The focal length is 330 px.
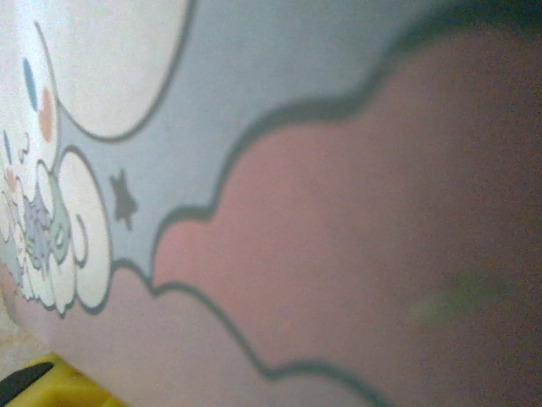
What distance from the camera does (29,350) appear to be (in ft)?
1.58
